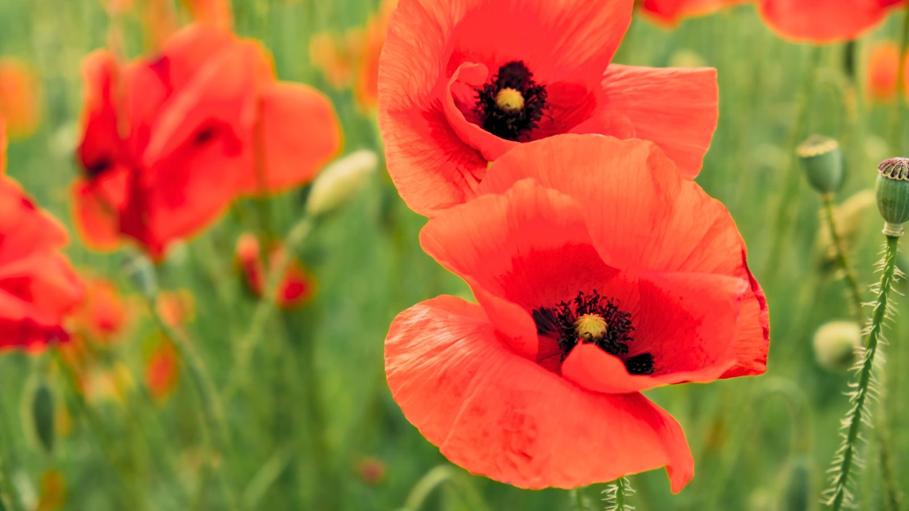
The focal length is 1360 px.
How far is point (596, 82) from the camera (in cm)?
28.3
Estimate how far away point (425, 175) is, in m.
0.259
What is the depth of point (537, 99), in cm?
29.2
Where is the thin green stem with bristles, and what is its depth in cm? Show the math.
Pixel: (863, 385)
Edge pixels: (834, 508), (896, 238)
Size in pixels = √((896 - 834)² + (508 - 238)²) = 277 px
Real size ≈ 5.3 cm
Distance = focal length · real size / size in pixels = 1360 · 5.3 / 277 = 26.0 cm
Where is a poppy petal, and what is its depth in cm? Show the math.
Pixel: (519, 408)
Edge pixels: (386, 348), (688, 479)
Size in pixels = √((688 - 386)² + (479 - 348)²) = 329 px
Real size ≈ 5.7 cm
Distance = focal length · real size / size in pixels = 1360 · 5.7 / 329 = 23.6 cm
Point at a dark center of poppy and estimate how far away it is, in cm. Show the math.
Pixel: (593, 328)
Edge pixels: (534, 309), (653, 355)
Size in pixels = √((653 - 534)² + (355 - 309)²) = 128 px
Real size ≈ 2.5 cm
Distance = focal length · real size / size in pixels = 1360 · 2.5 / 128 = 26.6 cm
